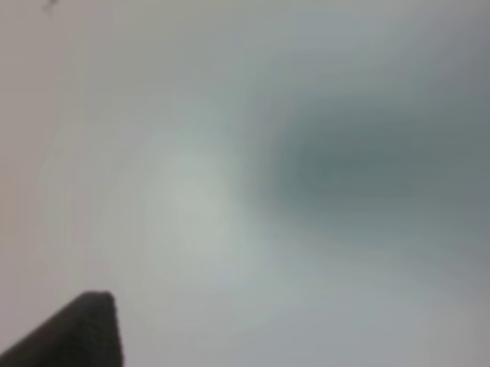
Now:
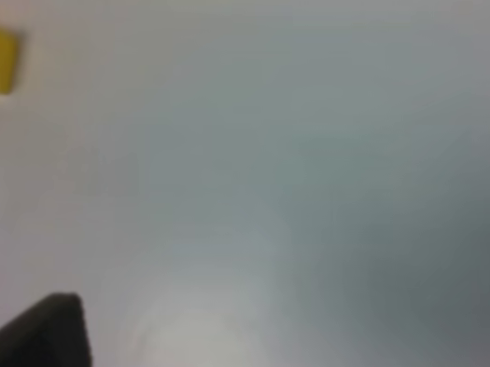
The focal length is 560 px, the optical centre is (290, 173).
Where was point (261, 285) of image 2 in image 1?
out of view
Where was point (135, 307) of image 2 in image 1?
out of view
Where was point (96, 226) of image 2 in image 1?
out of view
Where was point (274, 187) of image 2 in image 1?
out of view
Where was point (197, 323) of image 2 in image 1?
out of view
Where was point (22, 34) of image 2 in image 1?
out of view
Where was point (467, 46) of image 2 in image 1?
out of view
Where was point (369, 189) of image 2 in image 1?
out of view
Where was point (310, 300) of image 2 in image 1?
out of view
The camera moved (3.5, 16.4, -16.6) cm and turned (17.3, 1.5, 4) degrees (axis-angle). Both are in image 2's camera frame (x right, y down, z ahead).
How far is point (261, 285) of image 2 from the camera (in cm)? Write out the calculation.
Match in image 1: out of view, so can't triangulate
Depth ≈ 33.9 cm
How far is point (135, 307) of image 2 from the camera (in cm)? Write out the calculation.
Match in image 1: out of view, so can't triangulate
Depth ≈ 34.0 cm
